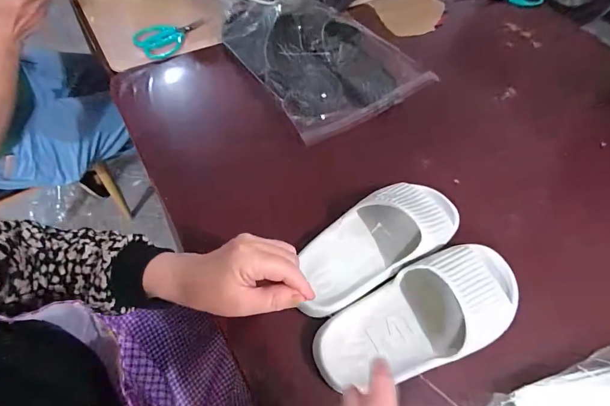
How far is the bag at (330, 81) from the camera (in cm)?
59.1
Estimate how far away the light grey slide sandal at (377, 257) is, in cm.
43.0
